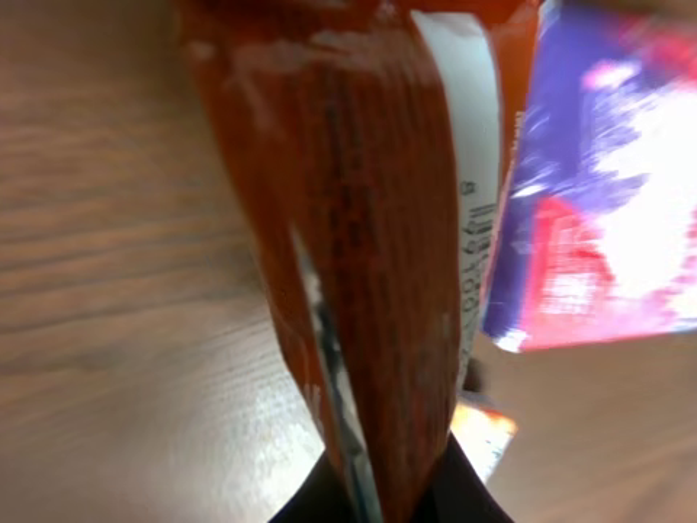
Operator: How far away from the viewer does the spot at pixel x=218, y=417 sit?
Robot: Around 21.9 cm.
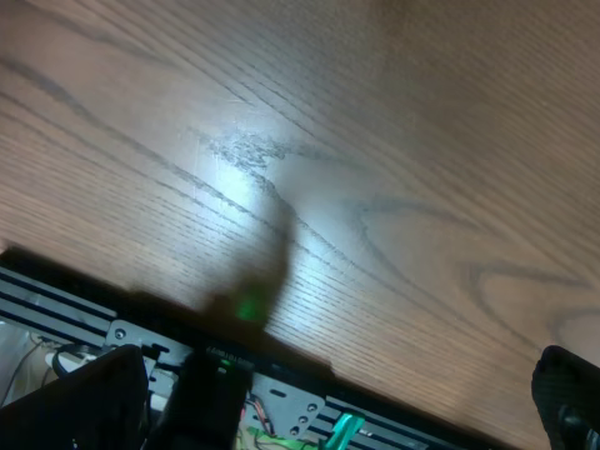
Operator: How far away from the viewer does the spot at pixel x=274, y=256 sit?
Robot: Around 34.0 cm.
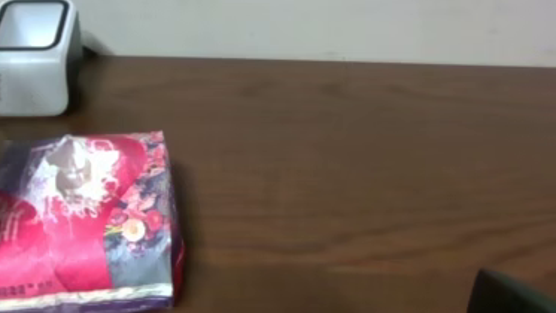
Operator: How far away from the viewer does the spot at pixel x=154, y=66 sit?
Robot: Around 57.2 cm.
